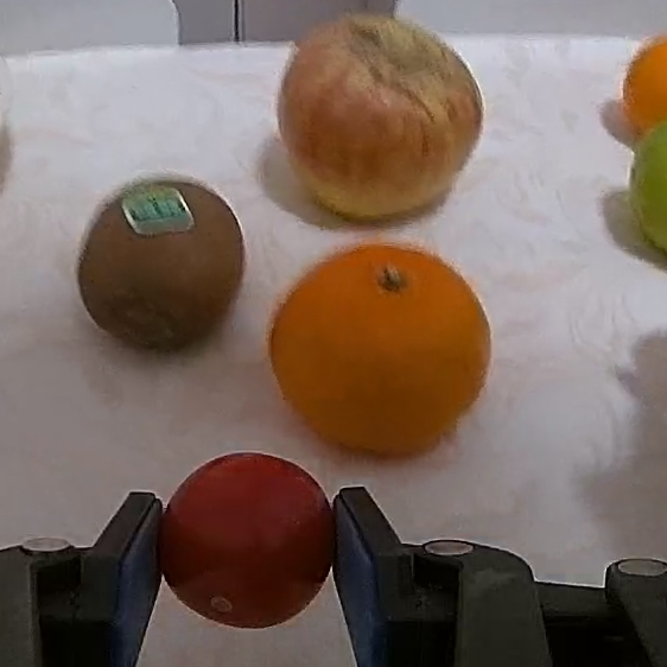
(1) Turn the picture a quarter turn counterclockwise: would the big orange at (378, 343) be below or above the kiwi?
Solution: above
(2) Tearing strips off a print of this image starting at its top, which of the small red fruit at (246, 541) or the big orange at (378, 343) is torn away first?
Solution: the big orange
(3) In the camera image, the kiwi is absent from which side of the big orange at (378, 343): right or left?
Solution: right
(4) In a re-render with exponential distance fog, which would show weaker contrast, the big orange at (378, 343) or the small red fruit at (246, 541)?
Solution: the big orange
